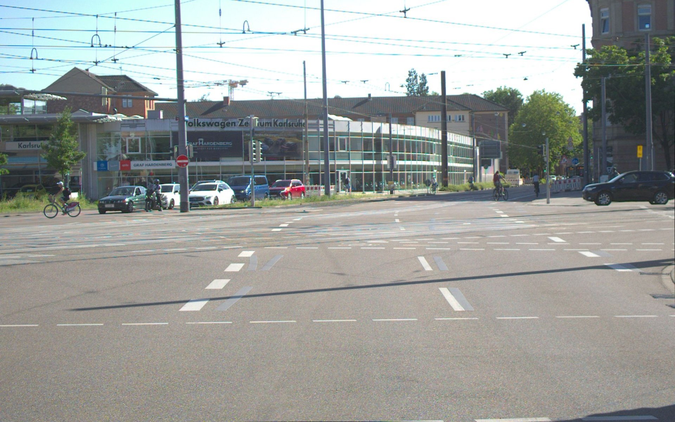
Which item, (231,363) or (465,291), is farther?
(465,291)

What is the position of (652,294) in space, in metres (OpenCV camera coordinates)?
(4.45, 1.22, 16.89)

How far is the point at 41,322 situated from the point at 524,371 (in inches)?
238

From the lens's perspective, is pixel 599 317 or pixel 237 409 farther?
pixel 599 317

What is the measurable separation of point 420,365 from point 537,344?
1.98 meters

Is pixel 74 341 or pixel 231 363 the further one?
pixel 74 341

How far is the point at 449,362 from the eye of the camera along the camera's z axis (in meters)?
10.4

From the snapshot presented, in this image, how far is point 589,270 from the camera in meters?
20.6

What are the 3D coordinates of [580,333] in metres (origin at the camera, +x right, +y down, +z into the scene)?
(2.56, 1.31, 12.59)

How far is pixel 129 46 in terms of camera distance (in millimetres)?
34551

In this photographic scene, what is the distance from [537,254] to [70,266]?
9171 millimetres

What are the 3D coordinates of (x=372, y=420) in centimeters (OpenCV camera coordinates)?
(25, 139, 790)

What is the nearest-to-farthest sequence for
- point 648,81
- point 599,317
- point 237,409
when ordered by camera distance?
point 237,409 → point 599,317 → point 648,81

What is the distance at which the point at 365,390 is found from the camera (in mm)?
9042

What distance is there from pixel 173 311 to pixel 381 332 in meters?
3.20

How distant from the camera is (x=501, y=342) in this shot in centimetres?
1182

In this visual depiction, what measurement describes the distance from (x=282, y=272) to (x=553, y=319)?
7312mm

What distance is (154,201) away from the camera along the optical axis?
62122 millimetres

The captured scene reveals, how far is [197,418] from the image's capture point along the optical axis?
25.7 ft

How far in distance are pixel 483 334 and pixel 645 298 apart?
4858 mm

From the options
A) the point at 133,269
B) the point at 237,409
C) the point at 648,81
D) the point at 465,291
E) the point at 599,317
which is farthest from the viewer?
the point at 648,81

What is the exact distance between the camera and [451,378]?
9.61m

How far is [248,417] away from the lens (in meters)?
7.90
